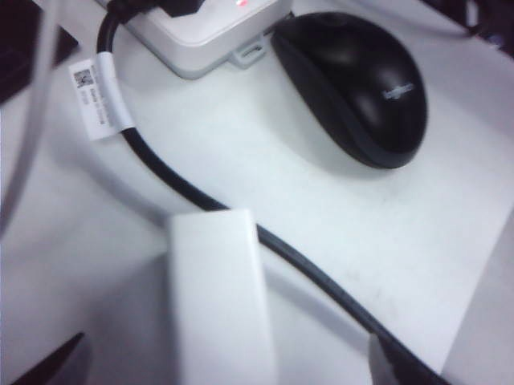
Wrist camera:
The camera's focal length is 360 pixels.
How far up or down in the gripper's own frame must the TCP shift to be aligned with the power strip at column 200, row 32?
Move 0.06 m up.
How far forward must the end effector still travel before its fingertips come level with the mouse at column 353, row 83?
0.12 m more.
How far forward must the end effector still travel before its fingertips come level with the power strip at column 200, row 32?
0.13 m more.
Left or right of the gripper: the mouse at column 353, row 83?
I'm going with right.
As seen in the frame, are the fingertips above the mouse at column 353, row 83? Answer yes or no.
No.
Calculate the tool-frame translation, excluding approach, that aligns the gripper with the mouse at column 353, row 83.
Move 0.05 m right and 0.04 m up.
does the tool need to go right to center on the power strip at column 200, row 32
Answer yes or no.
No
